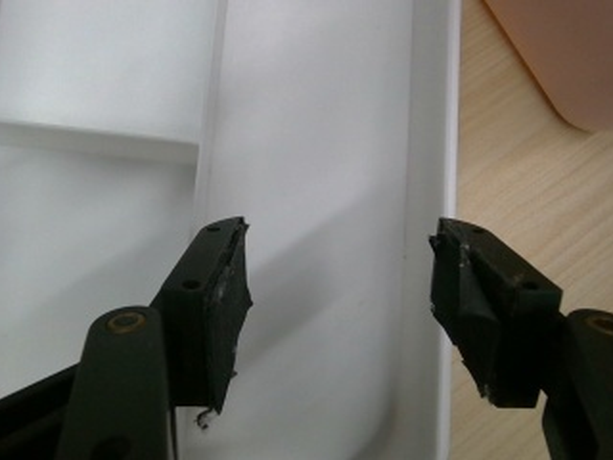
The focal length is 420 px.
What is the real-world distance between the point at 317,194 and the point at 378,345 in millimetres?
59

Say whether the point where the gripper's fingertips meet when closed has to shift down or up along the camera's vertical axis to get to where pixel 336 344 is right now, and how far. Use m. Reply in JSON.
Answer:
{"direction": "down", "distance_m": 0.033}

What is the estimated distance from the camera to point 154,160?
14.4 centimetres

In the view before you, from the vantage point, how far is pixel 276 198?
15.0 cm

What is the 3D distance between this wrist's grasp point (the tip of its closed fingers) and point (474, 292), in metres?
0.040

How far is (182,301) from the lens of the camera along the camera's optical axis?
0.234ft

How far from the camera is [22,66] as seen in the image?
141 millimetres

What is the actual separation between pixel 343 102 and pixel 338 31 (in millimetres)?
28

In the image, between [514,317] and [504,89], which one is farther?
[504,89]

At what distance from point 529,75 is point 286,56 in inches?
4.01

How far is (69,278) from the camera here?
0.137m

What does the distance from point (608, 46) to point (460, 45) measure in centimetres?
5.1

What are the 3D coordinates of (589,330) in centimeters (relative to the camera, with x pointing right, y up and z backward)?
(4.6, -1.6, -6.7)

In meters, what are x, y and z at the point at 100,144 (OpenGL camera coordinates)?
(-0.065, 0.027, -0.131)

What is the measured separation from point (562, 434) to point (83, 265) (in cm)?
13.8

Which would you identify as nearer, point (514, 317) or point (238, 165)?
point (514, 317)

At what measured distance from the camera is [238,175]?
5.84 inches

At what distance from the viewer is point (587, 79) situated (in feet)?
0.491

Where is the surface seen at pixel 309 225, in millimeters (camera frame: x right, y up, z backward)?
(1, 2, -151)

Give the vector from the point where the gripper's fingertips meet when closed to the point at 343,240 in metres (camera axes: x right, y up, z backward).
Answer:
(0.004, 0.004, -0.039)

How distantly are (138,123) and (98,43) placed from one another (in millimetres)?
32

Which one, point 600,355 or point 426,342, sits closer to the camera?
point 600,355

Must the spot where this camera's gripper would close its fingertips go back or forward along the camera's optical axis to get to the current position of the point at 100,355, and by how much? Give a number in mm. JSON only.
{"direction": "back", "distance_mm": 52}

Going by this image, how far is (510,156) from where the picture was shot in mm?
167

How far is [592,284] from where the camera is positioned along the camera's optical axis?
16.7 centimetres
